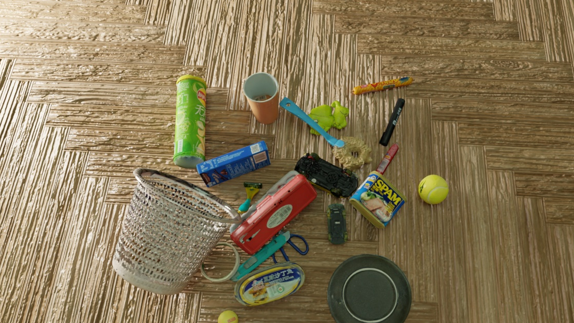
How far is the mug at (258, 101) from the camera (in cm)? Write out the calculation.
Opposite edges: (262, 72), (262, 123)
Real size across the line of sight ~ 12.0 cm
Apparent size = 123 - 72 = 51 px
Focal length ~ 470 px
Depth = focal length * real size / apparent size = 470 * 12.0 / 51 = 110.6 cm
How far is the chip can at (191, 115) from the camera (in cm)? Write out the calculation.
Opposite edges: (192, 75), (188, 168)
Real size across the line of sight ~ 21.9 cm
Apparent size = sqrt((192 - 188)**2 + (168 - 75)**2) = 93 px
Depth = focal length * real size / apparent size = 470 * 21.9 / 93 = 110.7 cm
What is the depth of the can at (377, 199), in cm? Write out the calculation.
Opposite edges: (360, 185), (395, 214)
Real size across the line of sight ~ 10.0 cm
Apparent size = sqrt((395 - 360)**2 + (214 - 185)**2) = 45 px
Depth = focal length * real size / apparent size = 470 * 10.0 / 45 = 104.4 cm
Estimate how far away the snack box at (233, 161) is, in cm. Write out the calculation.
Opposite edges: (200, 176), (268, 151)
Real size across the line of sight ~ 16.3 cm
Apparent size = sqrt((268 - 200)**2 + (176 - 151)**2) = 72 px
Depth = focal length * real size / apparent size = 470 * 16.3 / 72 = 106.4 cm
